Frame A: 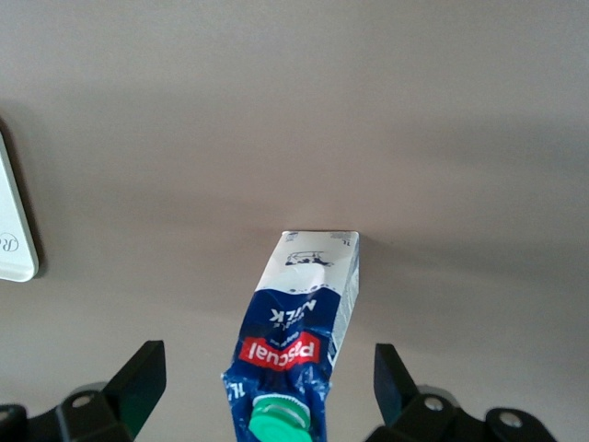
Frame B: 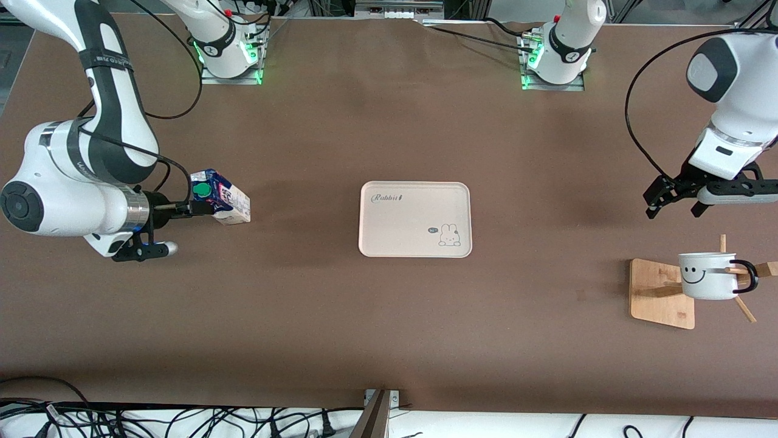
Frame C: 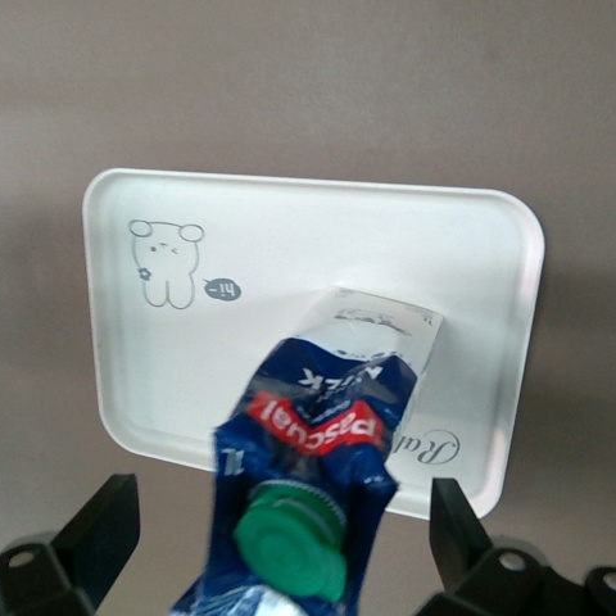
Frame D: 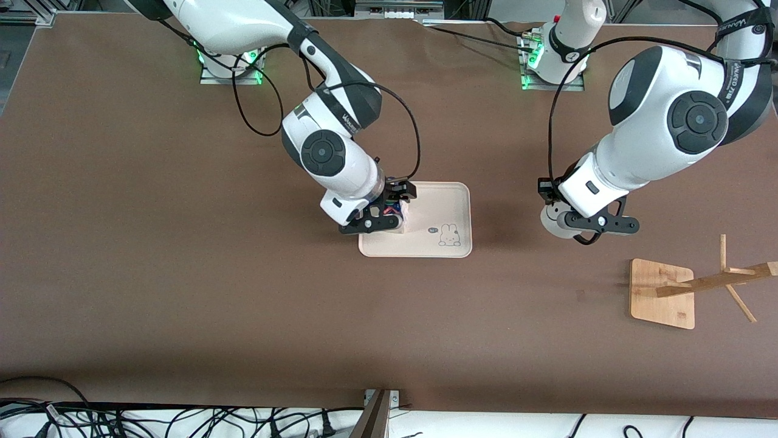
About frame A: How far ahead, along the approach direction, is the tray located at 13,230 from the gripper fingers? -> Approximately 0.278 m.
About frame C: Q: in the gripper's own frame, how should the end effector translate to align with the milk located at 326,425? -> 0.012 m to the right / 0.022 m up.
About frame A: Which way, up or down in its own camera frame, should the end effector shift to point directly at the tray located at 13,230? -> Up.
